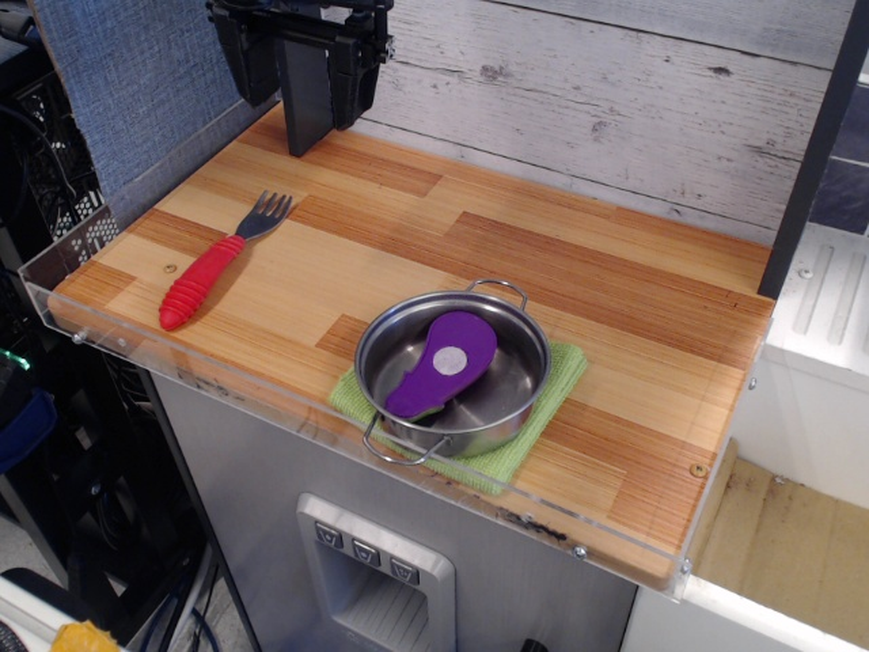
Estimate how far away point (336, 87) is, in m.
0.403
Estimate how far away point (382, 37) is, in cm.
38.8
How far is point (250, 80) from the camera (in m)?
0.428
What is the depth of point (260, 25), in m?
0.409
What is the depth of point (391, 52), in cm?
39.7
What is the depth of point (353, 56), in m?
0.387
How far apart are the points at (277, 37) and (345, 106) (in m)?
0.048
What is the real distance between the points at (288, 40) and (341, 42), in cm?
3.9
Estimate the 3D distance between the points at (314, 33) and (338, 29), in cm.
1.2
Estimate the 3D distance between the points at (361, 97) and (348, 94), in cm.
2.4
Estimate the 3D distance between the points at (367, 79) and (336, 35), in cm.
3.9
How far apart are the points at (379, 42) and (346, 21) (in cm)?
1.8
